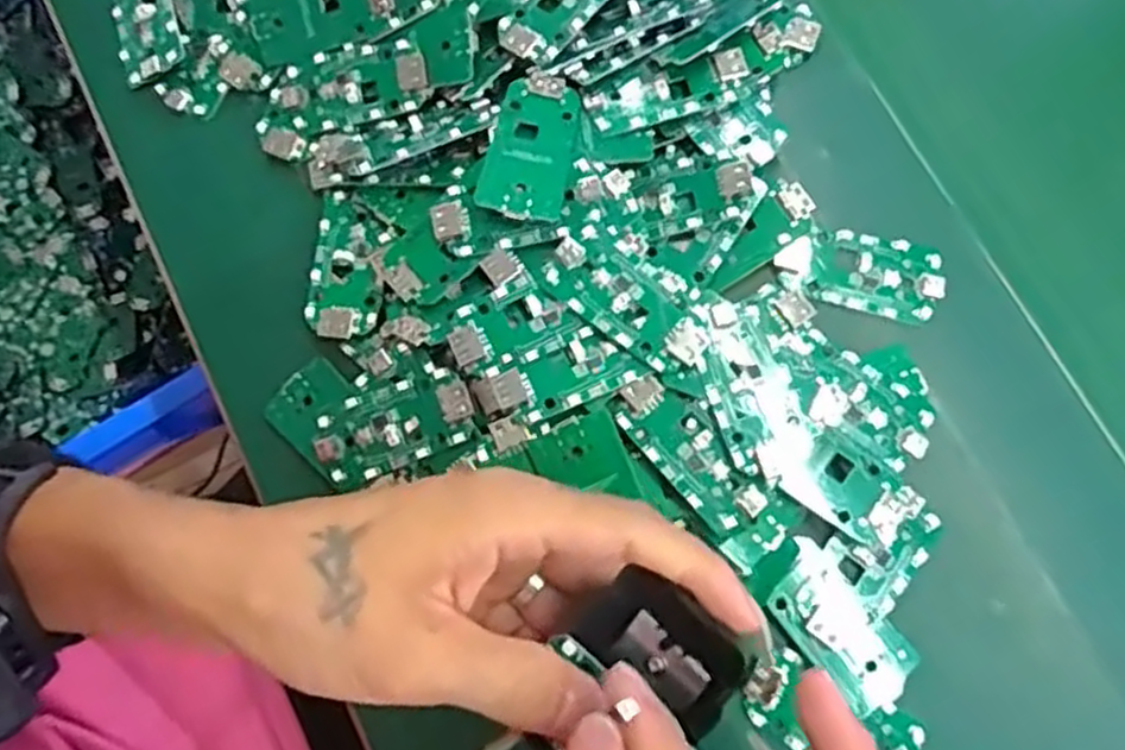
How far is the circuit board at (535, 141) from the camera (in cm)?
34.3
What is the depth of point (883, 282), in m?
0.35
